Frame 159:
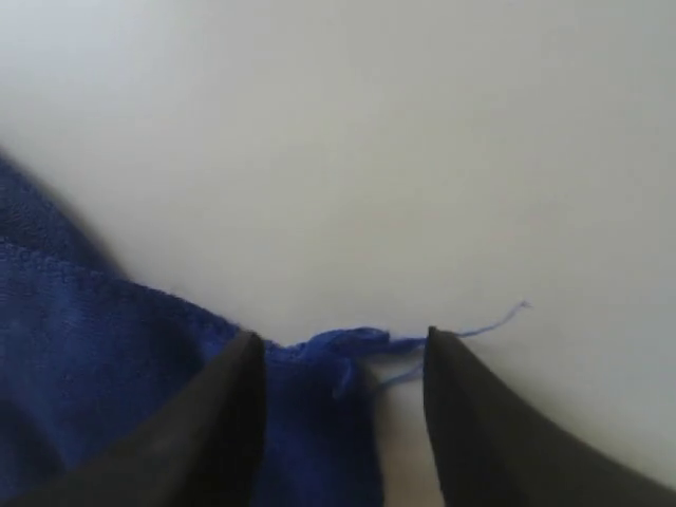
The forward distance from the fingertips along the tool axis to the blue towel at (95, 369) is 0.7 in.
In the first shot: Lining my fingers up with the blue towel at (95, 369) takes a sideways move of 2.6 in to the left.
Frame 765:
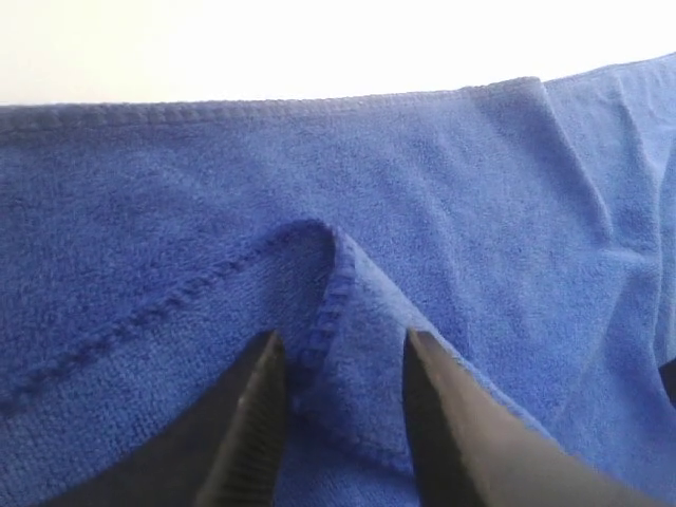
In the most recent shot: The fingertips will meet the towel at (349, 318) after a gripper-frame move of 0.1 in to the right, 0.2 in up and 0.5 in forward.
